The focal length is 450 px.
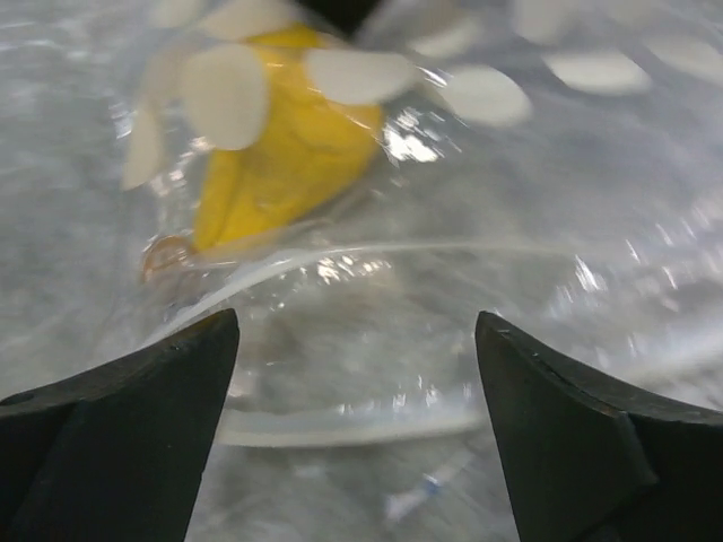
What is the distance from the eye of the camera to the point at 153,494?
3.72 inches

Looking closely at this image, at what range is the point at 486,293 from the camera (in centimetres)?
18.4

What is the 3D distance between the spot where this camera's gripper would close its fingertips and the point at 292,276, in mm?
46

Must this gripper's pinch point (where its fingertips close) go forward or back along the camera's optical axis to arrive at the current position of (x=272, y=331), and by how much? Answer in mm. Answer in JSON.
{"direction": "forward", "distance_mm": 29}

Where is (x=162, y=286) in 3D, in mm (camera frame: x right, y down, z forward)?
(-85, 7, 181)

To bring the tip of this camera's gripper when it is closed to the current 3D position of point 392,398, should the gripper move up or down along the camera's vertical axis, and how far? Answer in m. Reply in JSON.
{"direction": "down", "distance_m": 0.032}

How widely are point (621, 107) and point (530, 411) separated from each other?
172mm

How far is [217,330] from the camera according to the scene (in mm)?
132

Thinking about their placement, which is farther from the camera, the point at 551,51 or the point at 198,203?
the point at 551,51

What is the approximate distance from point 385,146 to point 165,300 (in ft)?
0.37

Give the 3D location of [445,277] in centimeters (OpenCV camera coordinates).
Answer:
(3.1, 0.3, 18.5)

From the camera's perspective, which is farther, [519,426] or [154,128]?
[154,128]

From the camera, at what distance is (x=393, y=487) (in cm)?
16.6

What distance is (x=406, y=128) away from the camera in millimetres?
200

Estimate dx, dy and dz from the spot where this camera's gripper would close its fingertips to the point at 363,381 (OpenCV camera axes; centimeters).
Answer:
(0.3, 2.6, 2.5)

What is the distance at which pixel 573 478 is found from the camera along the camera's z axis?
0.08 meters

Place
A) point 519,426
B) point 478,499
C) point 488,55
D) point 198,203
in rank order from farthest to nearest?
1. point 488,55
2. point 198,203
3. point 478,499
4. point 519,426

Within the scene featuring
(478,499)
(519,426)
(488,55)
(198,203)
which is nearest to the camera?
(519,426)

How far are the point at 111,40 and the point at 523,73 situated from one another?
195 mm

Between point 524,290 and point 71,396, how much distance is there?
6.26 inches

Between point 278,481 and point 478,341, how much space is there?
0.298 ft

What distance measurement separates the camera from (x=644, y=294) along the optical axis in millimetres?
186

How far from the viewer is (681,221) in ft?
0.64

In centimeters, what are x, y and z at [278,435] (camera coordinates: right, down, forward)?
(-3.5, 6.4, 16.9)

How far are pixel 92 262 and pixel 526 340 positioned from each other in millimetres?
171

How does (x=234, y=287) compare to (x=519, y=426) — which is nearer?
(x=519, y=426)

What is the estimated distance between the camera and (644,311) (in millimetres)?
184
